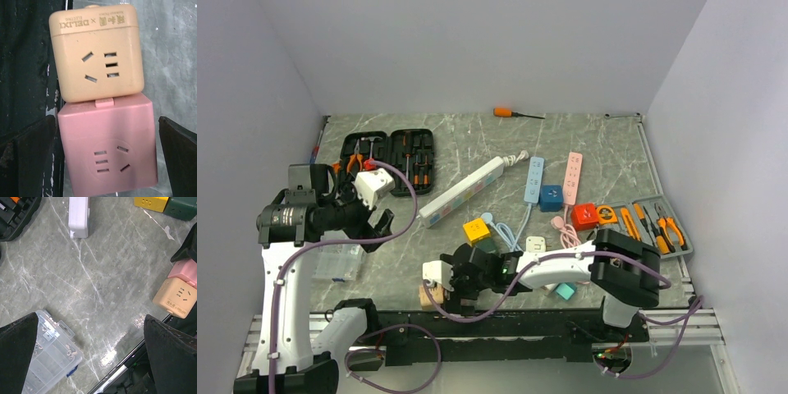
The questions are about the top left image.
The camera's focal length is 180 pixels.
How far is the point at (x=175, y=62) from me, looking through this camera in mm?

168 mm

How long would a straight line from the pink cube at (x=108, y=147) to the tan cube at (x=96, y=53) be in mm?

59 mm

Find the distance between the point at (x=58, y=31) and the point at (x=152, y=24). [mm]

100 mm

Find the distance between the point at (x=179, y=179) and the point at (x=39, y=128). [mm]

91 mm

Depth estimate for the tan cube at (x=96, y=53), please. [mm]

111 mm

Compared with the pink cube at (x=108, y=147), is the point at (x=175, y=46) closer to the camera?

no

